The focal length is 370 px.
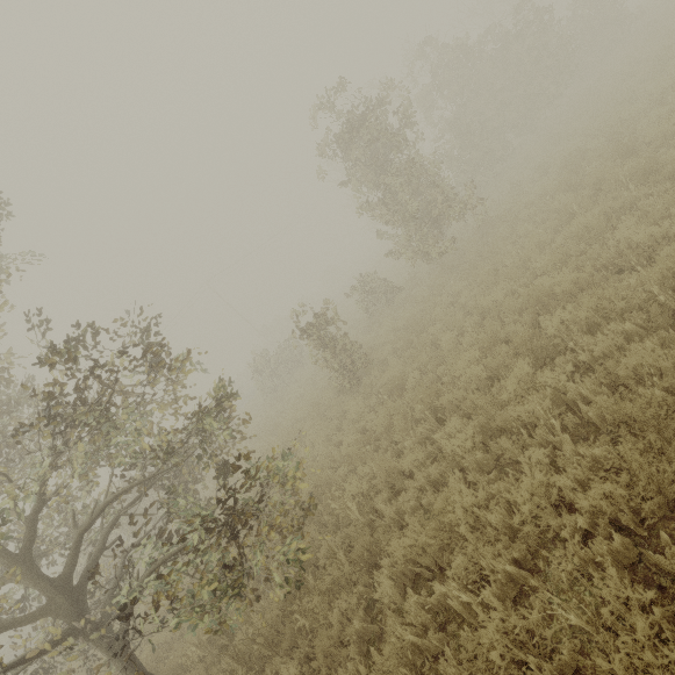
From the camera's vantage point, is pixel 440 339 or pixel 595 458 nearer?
pixel 595 458

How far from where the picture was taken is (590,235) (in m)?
7.61

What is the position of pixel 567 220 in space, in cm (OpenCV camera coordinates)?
(562, -286, 932)

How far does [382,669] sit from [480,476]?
2.54 metres

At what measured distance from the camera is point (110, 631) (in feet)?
20.4

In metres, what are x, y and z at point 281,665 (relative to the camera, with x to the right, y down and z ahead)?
(-0.78, 4.57, 5.06)

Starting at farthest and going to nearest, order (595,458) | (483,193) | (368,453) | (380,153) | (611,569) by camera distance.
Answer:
(483,193), (380,153), (368,453), (595,458), (611,569)

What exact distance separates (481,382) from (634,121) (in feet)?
31.3

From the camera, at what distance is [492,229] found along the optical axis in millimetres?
13937

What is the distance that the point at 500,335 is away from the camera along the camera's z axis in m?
7.24

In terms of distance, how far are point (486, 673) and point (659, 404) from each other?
10.9ft

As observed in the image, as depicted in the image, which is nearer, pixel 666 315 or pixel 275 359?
pixel 666 315

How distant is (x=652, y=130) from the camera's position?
8.74m

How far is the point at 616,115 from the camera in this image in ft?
37.9

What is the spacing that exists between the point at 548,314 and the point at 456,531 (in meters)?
4.03

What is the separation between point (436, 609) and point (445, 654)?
553mm

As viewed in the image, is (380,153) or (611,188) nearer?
(611,188)

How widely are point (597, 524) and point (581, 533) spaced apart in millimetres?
189

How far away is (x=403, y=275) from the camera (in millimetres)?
19776

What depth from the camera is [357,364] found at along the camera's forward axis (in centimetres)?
1161

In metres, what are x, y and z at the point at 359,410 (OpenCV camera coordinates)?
(0.56, 1.91, 9.59)

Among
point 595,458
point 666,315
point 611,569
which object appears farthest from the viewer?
point 666,315

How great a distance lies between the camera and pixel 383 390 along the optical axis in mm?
9957
